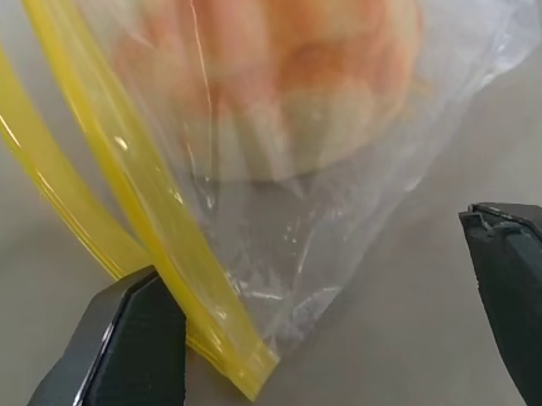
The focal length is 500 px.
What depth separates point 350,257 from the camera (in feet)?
0.359

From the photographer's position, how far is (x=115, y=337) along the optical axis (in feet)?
0.229

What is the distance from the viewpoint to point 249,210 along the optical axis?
0.354ft

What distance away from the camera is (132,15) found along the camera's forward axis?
10.0 cm

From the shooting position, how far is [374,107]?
110mm

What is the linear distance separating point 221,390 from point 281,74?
0.065 meters

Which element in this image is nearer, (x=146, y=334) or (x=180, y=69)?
(x=146, y=334)

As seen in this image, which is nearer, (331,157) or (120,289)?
(120,289)

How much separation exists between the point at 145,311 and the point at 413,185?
0.224ft

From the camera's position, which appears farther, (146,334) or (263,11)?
(263,11)

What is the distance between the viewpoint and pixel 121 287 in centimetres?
8.0

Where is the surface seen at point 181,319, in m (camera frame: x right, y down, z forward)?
(-0.016, 0.021, 0.087)

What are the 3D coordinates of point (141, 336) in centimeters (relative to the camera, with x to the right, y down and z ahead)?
(-2.0, 2.0, 7.6)

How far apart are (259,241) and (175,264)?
0.024 m

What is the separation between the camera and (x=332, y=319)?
0.108m

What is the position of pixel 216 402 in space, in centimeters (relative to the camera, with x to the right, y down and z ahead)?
(-1.1, 4.0, 9.8)

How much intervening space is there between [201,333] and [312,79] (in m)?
0.055

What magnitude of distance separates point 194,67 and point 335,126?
3.2cm

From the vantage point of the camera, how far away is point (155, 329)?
80mm

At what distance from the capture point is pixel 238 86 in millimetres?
101

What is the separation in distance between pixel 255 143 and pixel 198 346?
0.141ft
